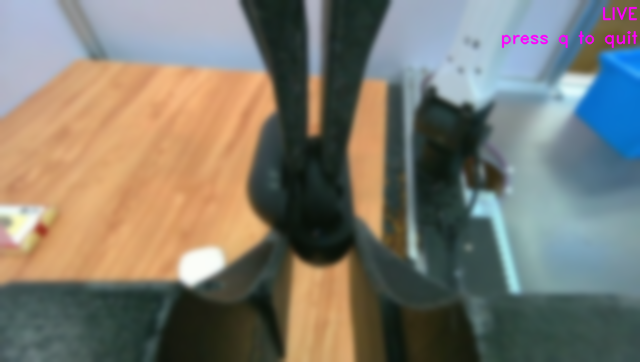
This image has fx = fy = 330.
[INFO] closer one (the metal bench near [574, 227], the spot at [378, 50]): The metal bench near [574, 227].
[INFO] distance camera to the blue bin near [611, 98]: 52.9 centimetres.
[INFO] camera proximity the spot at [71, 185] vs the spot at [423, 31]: The spot at [71, 185].
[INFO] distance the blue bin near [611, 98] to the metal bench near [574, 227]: 25.3 centimetres.
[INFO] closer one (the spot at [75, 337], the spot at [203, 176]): The spot at [75, 337].
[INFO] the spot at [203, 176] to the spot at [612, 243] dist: 58.0 centimetres.
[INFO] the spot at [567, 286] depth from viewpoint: 38.6 centimetres.
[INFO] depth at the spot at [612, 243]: 42.5 centimetres.
